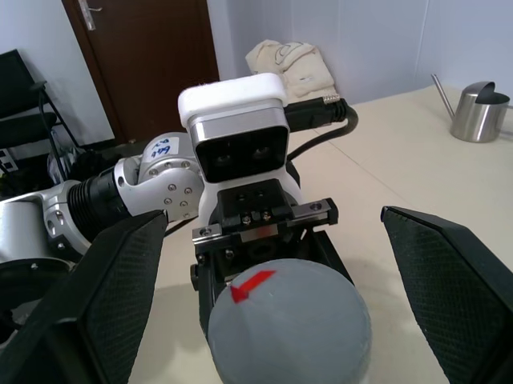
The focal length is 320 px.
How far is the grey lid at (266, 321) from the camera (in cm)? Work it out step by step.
Actual size ≈ 4.9 cm
Edges: (209, 321), (370, 321)
Apparent size = 370 - 209 = 161 px
Distance = focal length · actual size / apparent size = 320 · 4.9 / 161 = 9.7 cm
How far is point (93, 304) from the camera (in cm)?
5.7
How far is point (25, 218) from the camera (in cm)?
22.9
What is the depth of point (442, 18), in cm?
76.1
